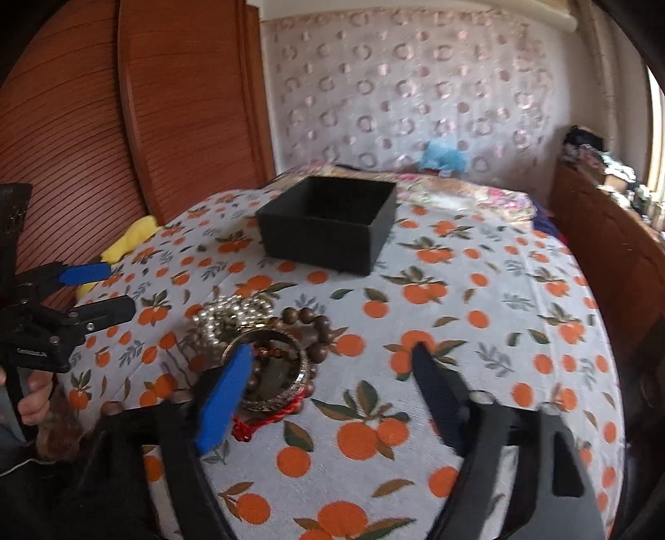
Which is at a greater distance from the camera, pixel <142, 151> or pixel <380, 375>?
A: pixel <380, 375> B: pixel <142, 151>
B
How far does pixel <380, 375> sit from pixel <410, 261>?
A: 65.8cm B: 142.3cm C: 30.5cm D: 14.1cm
D
For this image, determine the depth of pixel <454, 231>.
A: 16.0cm B: 30.9cm C: 59.7cm
B
How much further away from here is pixel <410, 261> than pixel <348, 352>?
A: 8.0cm B: 12.3cm C: 18.8cm
A
Check whether the distance from the camera to pixel <418, 71> exceeds 300cm.
A: Yes B: No
B
Estimate, in the real 3D scene, the distance from pixel <348, 352> to pixel <142, 151>.
A: 97.4cm B: 144.1cm
A
Checking: how far is pixel <318, 454> from my camera right now?
A: 8.1cm B: 13.0cm
B
Length of the straight line joining pixel <418, 71> and pixel <318, 454>?
A: 402.8cm B: 216.2cm
B
